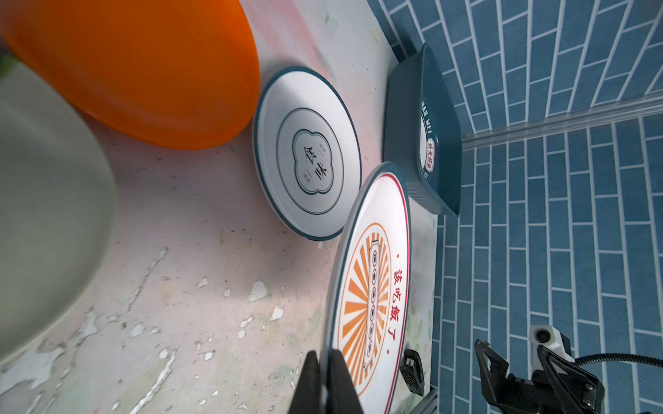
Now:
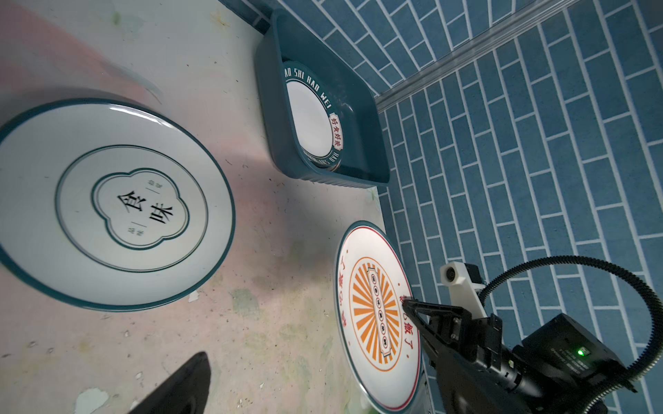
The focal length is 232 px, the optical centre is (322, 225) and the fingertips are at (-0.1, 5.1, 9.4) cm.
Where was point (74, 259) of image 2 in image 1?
[278, 181]
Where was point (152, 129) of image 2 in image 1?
[332, 106]
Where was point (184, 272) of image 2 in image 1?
[324, 223]
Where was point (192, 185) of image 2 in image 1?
[339, 158]
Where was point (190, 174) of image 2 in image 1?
[340, 149]
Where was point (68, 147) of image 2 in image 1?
[292, 101]
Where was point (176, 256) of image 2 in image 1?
[320, 208]
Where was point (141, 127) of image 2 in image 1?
[327, 102]
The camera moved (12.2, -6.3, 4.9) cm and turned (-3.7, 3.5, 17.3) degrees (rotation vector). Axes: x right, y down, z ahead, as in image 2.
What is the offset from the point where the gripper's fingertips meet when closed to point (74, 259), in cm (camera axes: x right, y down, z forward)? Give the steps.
Same point in image 1: (278, 181)
Lens distortion: small
With the camera's turn undone = (278, 181) rotated by (3.7, -3.5, -17.3) degrees = (249, 182)
Disparity in x = 249 − 74 = 175 px
Pixels from centre = 249 − 322 = -73 px
Depth = (focal length × move right − pixels from centre × move ahead) ÷ disparity = (232 × 12.2 − (-73) × 4.9) ÷ 175 = (2830.4 − (-357.7)) ÷ 175 = 3188.1 ÷ 175 = 18.2 cm
Right of the camera ≈ -19.5 cm
Down from the camera ≈ 2.4 cm
Offset = (right, down, depth) − fingertips = (-19.5, 2.4, 18.2) − (-0.1, 5.1, 9.4) = (-19.4, -2.7, 8.8) cm
Is that point where the fingertips would close? no
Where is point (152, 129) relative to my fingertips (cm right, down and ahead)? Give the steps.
Same point in image 1: (332, 106)
Lens distortion: small
With the camera's turn undone = (332, 106) rotated by (3.7, -3.5, -17.3) degrees = (279, 91)
Disparity in x = 279 − 152 = 127 px
Pixels from centre = 279 − 322 = -43 px
Depth = (focal length × move right − pixels from centre × move ahead) ÷ disparity = (232 × 12.2 − (-43) × 4.9) ÷ 127 = (2830.4 − (-210.7)) ÷ 127 = 3041.1 ÷ 127 = 23.9 cm
Right of the camera ≈ -17.5 cm
Down from the camera ≈ -9.3 cm
Offset = (right, down, depth) − fingertips = (-17.5, -9.3, 23.9) − (-0.1, 5.1, 9.4) = (-17.4, -14.4, 14.5) cm
Is that point where the fingertips would close? no
